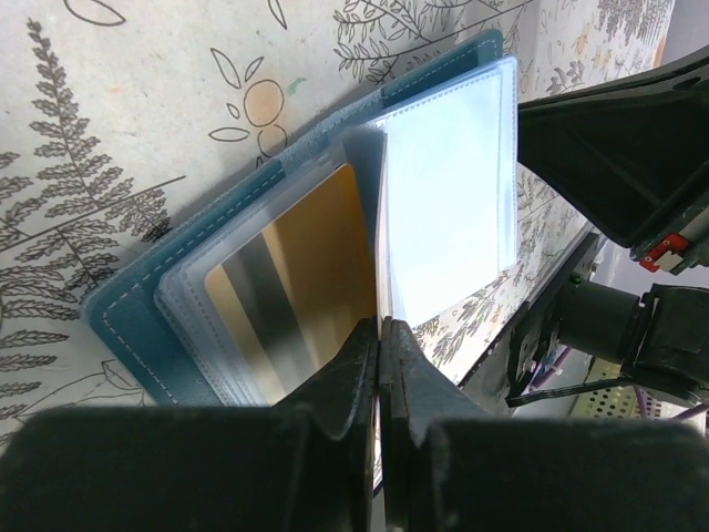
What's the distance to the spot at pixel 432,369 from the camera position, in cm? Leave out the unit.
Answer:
9.8
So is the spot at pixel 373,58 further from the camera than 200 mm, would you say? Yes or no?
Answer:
No.
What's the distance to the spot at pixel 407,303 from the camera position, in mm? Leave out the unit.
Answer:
189
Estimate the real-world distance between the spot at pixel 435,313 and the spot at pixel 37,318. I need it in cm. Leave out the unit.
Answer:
14.4
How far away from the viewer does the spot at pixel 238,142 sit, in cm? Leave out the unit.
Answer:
11.9
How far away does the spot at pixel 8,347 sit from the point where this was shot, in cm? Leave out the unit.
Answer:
9.3
